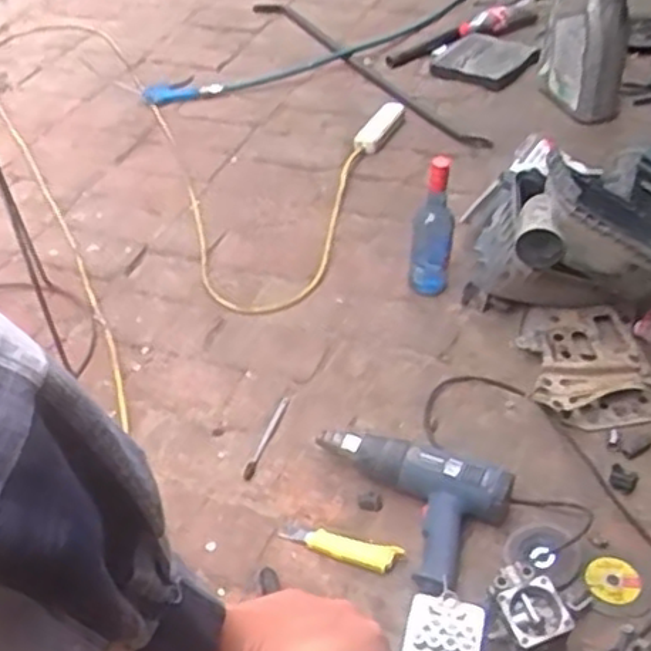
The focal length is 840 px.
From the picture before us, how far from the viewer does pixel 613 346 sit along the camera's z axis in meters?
1.331

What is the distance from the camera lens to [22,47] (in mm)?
2257

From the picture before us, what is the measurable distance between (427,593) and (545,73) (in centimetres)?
144.2

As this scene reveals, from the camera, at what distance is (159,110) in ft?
6.349

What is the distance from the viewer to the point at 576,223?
1263 mm

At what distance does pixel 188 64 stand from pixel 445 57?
0.768 m

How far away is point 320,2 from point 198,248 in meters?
1.286

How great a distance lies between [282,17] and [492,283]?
1.190 meters

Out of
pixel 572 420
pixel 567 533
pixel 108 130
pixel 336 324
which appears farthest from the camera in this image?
pixel 108 130

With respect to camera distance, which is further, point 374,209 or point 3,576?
point 374,209

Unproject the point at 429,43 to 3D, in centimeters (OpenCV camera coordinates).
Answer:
(29.1, -78.4, 237.0)

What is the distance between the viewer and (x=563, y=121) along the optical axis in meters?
1.849

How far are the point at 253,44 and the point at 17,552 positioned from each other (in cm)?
217.7

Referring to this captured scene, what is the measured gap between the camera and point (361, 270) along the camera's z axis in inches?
62.10

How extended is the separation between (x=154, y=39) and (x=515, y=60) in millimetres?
934

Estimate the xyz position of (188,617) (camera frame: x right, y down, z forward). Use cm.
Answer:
(-5.9, 12.5, 35.2)

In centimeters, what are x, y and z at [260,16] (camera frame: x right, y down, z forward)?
(-17.4, -83.3, 230.4)

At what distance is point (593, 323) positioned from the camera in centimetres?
137.4

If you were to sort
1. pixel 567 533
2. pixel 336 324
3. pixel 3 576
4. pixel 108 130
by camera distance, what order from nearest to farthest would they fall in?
pixel 3 576, pixel 567 533, pixel 336 324, pixel 108 130

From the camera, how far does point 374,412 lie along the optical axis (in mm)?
1312

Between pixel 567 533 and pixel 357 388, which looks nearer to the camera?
pixel 567 533

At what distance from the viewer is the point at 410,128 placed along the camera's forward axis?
1.898 metres
